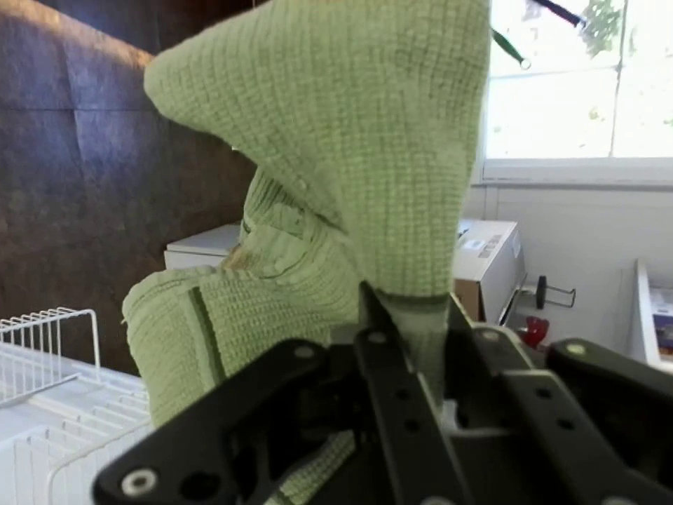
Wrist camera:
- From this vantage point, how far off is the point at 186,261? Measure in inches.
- 51.3 in
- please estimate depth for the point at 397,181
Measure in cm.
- 12.1 cm
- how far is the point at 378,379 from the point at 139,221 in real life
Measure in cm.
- 127.4 cm
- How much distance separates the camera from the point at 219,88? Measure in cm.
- 12.1 cm
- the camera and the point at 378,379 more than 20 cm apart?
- nope
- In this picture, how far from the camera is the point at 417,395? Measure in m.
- 0.098 m
